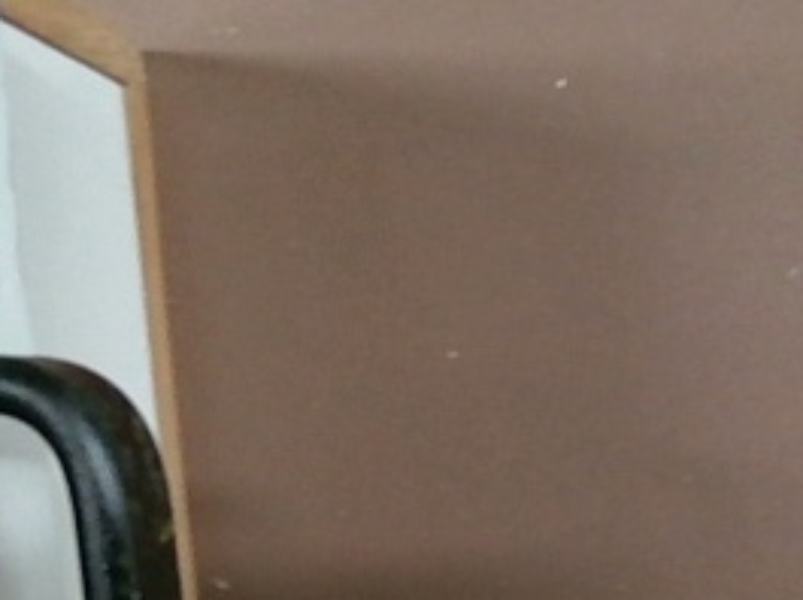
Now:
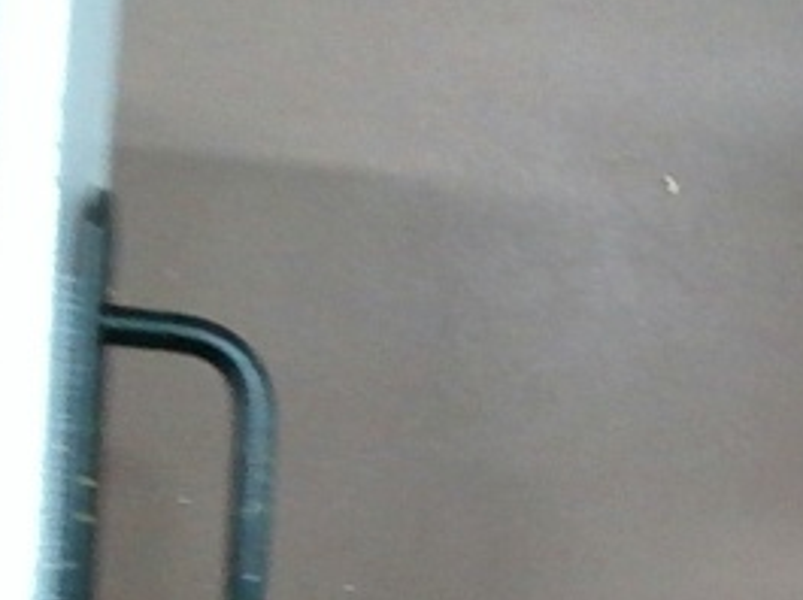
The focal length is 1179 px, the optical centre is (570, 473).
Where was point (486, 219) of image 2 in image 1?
out of view
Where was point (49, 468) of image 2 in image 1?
moved
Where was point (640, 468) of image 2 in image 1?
out of view
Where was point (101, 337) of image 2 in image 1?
moved
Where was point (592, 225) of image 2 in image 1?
out of view
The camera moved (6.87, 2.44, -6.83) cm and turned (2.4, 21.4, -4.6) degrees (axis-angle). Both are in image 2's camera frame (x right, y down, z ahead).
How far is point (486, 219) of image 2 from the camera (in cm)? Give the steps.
Same point in image 1: out of view, so can't triangulate
Depth ≈ 36.9 cm
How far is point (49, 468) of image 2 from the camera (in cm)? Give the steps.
Same point in image 1: it moved, so can't triangulate
Depth ≈ 16.0 cm
